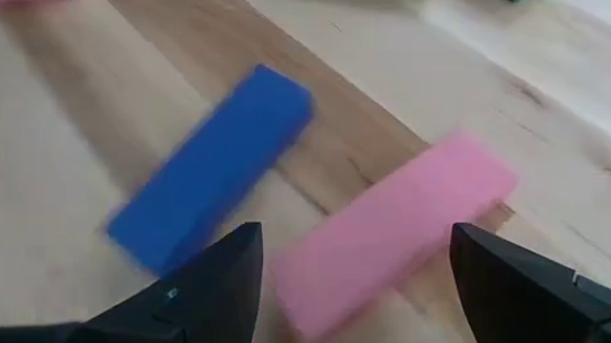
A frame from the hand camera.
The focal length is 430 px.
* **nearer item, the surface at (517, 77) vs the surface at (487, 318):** the surface at (487, 318)
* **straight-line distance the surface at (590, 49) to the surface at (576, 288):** 12.0 cm
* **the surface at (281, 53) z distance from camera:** 17.1 cm
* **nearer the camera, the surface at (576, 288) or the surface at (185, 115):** the surface at (576, 288)
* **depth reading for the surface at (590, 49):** 15.1 cm
